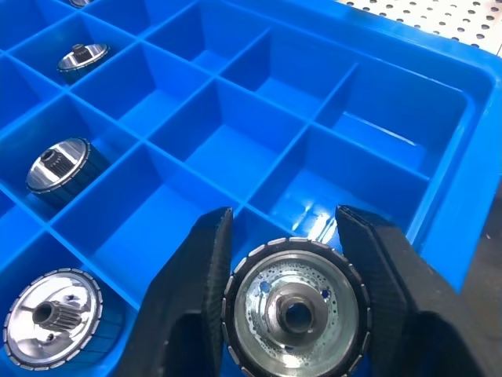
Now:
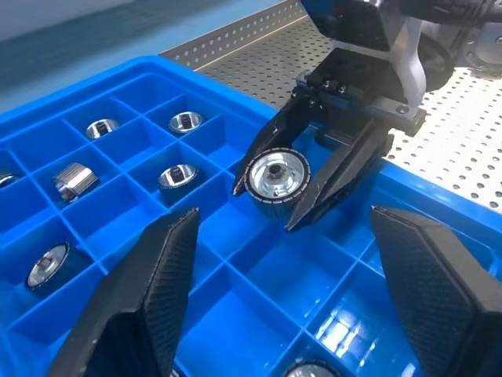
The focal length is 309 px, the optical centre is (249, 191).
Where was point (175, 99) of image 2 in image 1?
out of view
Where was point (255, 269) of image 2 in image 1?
[191, 157]
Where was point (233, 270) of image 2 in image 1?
[154, 149]
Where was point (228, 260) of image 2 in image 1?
[148, 139]
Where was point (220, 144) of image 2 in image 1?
[142, 23]
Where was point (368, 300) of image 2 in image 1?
[326, 174]
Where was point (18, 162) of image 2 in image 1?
out of view
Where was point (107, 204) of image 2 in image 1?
out of view
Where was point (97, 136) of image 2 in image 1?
out of view
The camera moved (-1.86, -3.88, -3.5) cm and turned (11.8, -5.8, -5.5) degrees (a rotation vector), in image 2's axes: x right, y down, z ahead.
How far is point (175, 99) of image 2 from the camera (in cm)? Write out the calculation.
Match in image 1: out of view, so can't triangulate
Depth ≈ 30.2 cm
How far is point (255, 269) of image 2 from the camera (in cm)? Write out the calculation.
Match in image 1: (191, 157)
Lens distortion: small
Corrected for the turn = (191, 157) rotated by (-11.8, 5.8, 5.5) degrees = (223, 217)
Parallax in y = 217 − 269 = -52 px
Pixels from centre = 217 − 191 = 26 px
Depth = (focal length × move down − pixels from centre × move ahead) / parallax = (309 × (-3.88) − 26 × (-3.5)) / (-52) = (-1198.92 − (-91)) / (-52) = -1107.92 / (-52) = 21.3 cm
